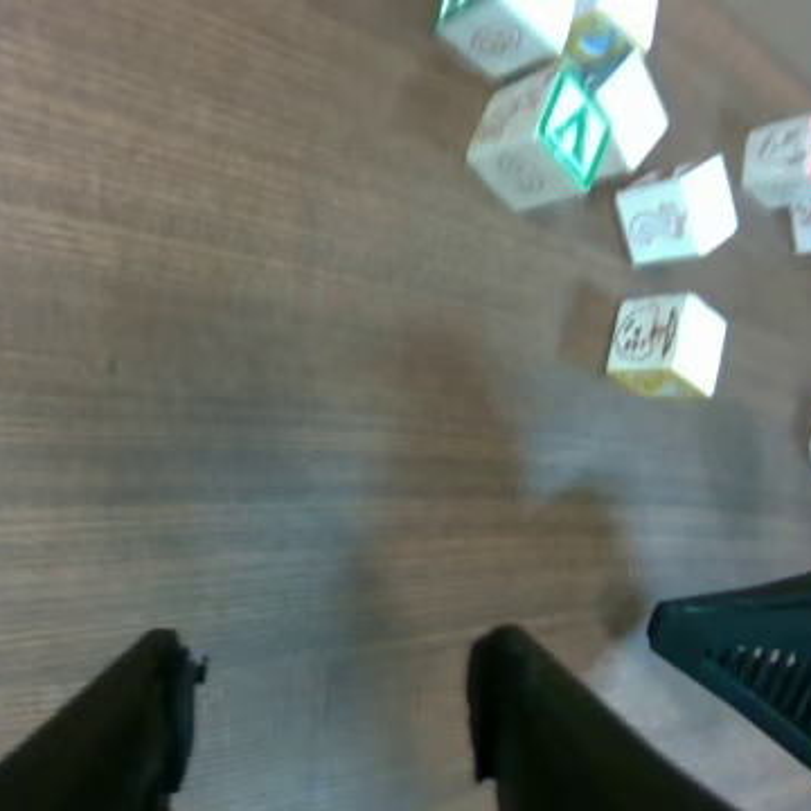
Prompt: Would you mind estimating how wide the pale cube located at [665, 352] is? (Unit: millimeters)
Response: Roughly 42 millimeters.

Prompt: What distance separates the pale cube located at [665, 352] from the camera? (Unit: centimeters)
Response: Roughly 27.1 centimeters.

